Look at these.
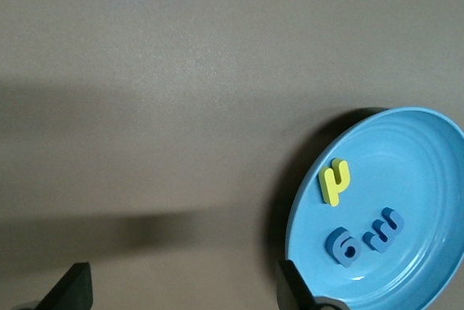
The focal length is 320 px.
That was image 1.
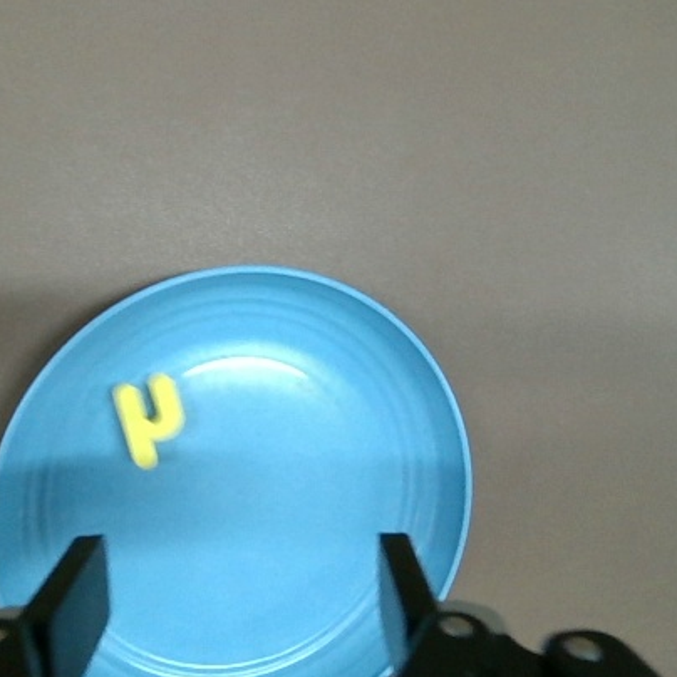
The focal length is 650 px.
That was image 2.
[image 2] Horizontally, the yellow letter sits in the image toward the left.
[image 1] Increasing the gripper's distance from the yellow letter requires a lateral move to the left.
